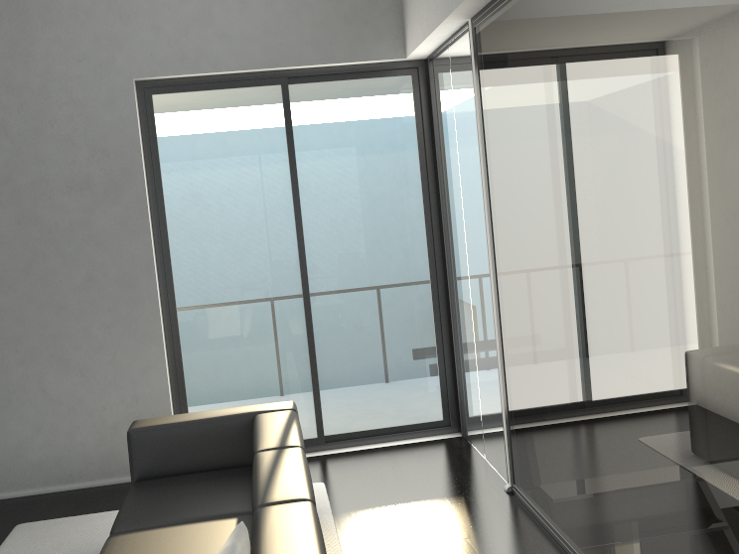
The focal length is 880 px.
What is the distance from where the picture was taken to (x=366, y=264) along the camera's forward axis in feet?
20.6

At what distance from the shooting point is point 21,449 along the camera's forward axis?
5960 mm

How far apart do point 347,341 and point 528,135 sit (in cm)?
265

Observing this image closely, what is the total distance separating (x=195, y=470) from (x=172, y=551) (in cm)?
113

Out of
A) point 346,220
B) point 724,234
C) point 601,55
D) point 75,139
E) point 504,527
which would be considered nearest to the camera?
point 724,234

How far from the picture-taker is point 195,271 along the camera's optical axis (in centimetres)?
611

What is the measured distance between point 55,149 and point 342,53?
202 cm

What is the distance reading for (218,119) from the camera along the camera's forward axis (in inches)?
238

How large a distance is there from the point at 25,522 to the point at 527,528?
3.05 meters

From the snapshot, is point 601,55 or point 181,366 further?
point 181,366

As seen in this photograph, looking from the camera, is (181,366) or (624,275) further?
(181,366)

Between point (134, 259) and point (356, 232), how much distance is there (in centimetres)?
153

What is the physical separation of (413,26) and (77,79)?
2.24 metres

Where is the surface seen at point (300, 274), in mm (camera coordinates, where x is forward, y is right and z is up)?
(6208, -485, 18)

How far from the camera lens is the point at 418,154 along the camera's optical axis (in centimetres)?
627

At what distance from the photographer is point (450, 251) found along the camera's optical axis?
20.0 ft

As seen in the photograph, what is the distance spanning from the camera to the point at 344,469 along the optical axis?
5.85 meters

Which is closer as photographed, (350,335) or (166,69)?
(166,69)

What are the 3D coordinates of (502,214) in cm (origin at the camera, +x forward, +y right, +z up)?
(469, 71, 33)

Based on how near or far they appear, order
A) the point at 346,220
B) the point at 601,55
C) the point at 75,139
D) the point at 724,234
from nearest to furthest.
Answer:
the point at 724,234
the point at 601,55
the point at 75,139
the point at 346,220

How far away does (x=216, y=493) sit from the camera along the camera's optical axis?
171 inches

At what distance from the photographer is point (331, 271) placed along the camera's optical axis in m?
6.26

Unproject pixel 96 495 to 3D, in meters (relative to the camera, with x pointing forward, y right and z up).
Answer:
(5.81, -1.78, -1.43)
